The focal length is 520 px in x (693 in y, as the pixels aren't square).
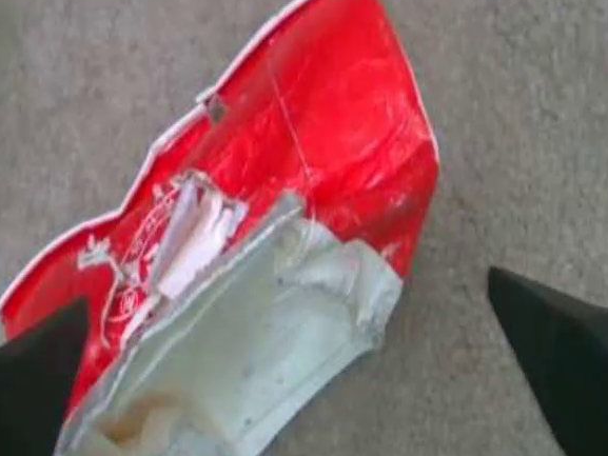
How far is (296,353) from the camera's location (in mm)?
165

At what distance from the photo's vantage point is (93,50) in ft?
0.664

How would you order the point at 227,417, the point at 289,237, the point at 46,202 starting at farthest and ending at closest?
the point at 46,202 > the point at 227,417 > the point at 289,237

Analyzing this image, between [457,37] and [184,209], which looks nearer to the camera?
[184,209]

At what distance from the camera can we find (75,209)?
0.650 feet

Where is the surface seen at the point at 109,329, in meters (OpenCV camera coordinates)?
(-0.061, 0.024, 0.156)

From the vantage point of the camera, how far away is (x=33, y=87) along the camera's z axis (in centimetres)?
20.6

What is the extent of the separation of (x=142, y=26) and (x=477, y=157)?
0.130 metres

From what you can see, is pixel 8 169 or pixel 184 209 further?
pixel 8 169

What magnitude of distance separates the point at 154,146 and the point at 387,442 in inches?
4.40

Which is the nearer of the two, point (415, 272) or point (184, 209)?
point (184, 209)

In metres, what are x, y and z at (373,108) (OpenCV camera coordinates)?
(0.019, -0.025, 0.151)

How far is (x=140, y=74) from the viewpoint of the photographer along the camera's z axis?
0.198 metres

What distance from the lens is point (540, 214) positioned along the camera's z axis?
17.4 cm

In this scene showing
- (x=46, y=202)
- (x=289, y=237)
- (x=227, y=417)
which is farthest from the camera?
(x=46, y=202)

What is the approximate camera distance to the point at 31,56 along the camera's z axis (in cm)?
20.7

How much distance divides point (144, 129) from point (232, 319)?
0.265 ft

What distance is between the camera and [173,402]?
153 mm

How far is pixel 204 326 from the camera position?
0.469 feet

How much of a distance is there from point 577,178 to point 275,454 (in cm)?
12.0

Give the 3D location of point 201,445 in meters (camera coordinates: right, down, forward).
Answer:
(-0.034, 0.053, 0.165)

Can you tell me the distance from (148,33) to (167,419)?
0.372 ft

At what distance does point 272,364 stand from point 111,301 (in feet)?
0.176
